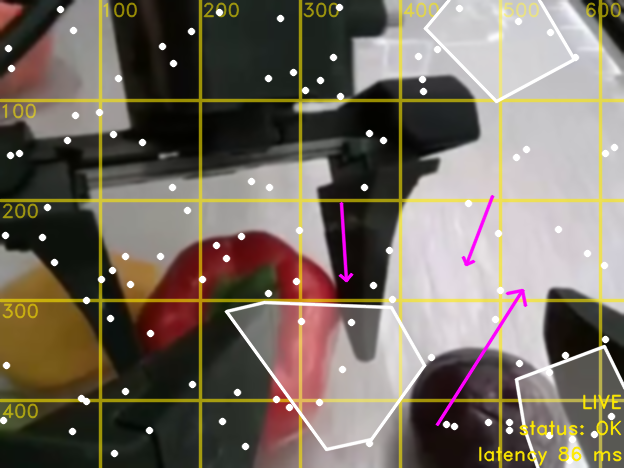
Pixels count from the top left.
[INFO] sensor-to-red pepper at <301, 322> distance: 209 millimeters
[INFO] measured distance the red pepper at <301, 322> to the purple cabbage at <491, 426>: 78 millimeters
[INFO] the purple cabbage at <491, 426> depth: 204 millimeters
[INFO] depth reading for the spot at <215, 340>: 84 millimeters
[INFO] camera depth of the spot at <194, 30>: 138 millimeters
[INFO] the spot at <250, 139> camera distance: 190 millimeters
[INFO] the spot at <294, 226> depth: 326 millimeters
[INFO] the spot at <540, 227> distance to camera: 334 millimeters
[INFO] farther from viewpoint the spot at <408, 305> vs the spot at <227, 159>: The spot at <408, 305>
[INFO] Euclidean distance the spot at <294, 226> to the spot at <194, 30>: 194 millimeters
